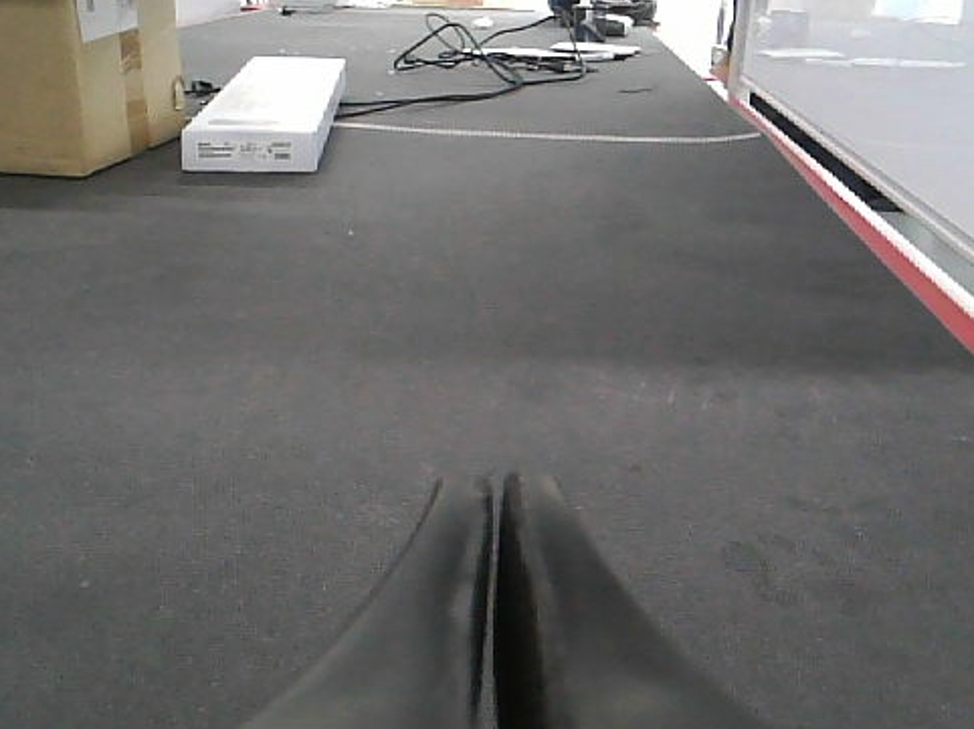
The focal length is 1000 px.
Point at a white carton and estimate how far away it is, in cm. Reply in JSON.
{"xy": [267, 124], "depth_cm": 107.5}
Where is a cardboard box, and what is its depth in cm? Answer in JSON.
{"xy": [17, 49], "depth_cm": 95.7}
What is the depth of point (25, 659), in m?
0.359
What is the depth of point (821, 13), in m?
1.246
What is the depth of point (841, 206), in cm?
98.2
